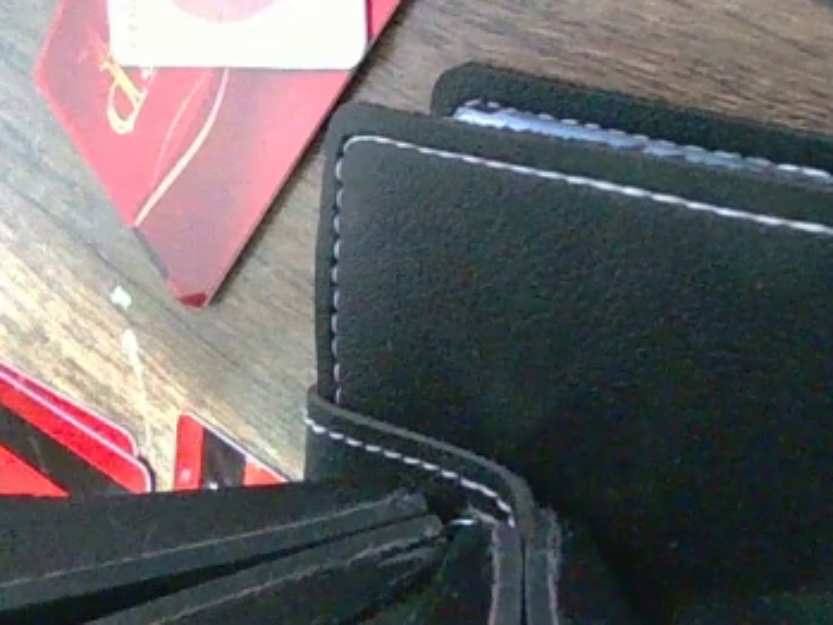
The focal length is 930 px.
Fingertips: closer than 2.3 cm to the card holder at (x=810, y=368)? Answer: no
